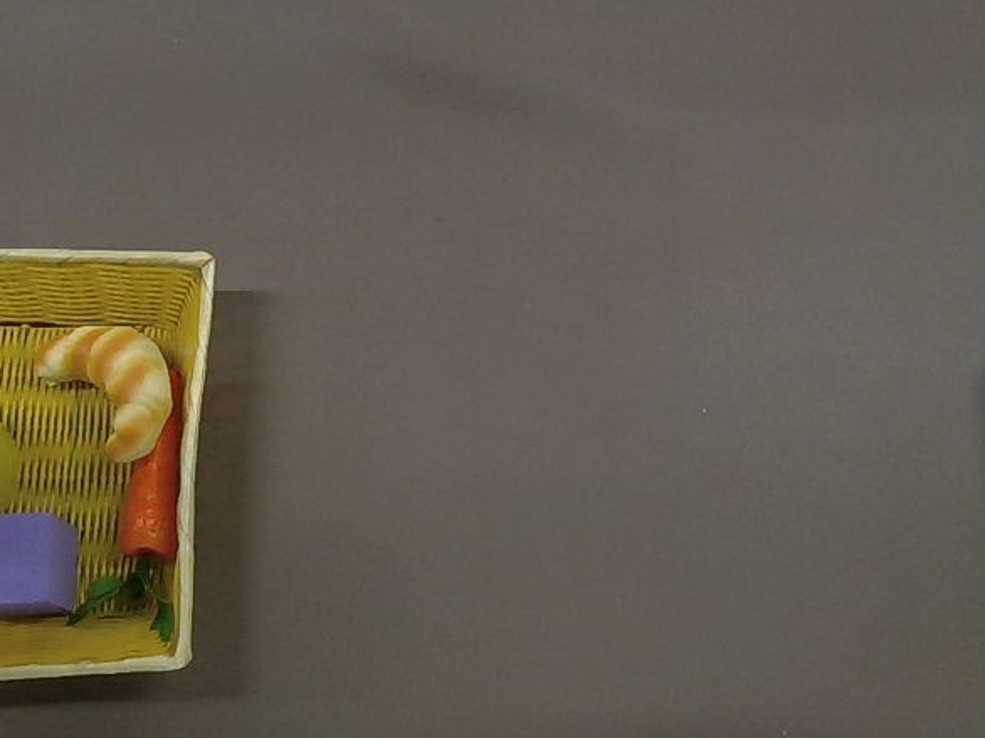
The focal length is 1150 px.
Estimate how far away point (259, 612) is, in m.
0.86
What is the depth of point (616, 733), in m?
0.85
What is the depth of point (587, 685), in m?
0.85
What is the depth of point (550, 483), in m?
0.88
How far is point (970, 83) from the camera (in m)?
0.93
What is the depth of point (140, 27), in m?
0.93
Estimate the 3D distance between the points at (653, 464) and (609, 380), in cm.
7.3
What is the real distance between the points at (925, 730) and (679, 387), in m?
0.31
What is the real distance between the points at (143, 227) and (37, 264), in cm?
8.9
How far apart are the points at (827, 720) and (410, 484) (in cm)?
35.6
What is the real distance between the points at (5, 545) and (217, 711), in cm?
19.6
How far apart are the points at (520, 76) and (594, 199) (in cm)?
11.5
